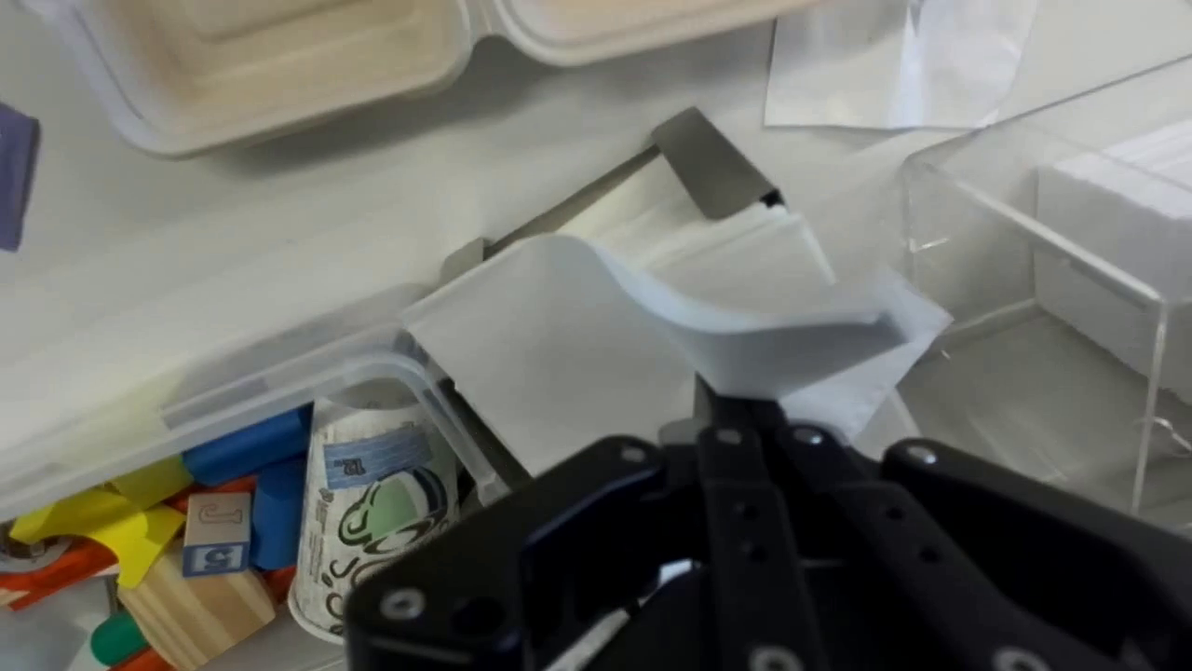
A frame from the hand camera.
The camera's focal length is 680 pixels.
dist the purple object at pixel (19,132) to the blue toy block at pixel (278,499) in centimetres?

Approximately 19.0cm

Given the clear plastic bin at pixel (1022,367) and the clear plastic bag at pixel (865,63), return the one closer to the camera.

The clear plastic bag

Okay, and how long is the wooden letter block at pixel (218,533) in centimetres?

Approximately 4.1cm

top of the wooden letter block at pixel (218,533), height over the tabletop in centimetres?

Approximately 5.0cm

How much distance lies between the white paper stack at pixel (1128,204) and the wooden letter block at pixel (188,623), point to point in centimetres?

Approximately 50.7cm

